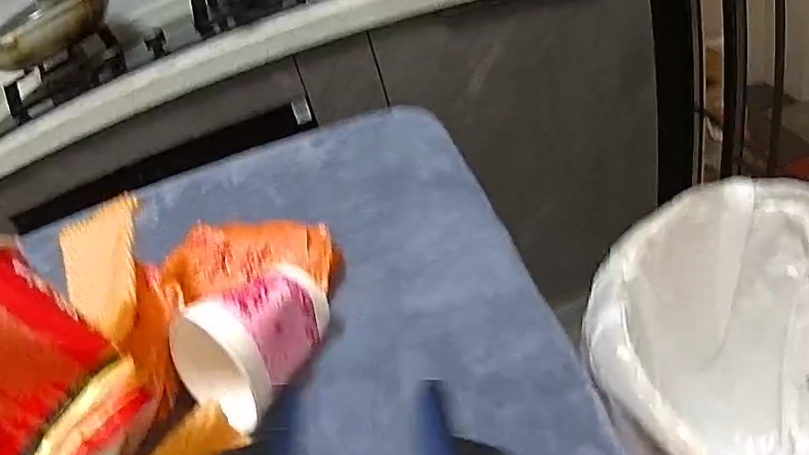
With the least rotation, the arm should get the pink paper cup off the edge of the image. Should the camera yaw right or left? right
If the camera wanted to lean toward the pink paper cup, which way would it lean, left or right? left
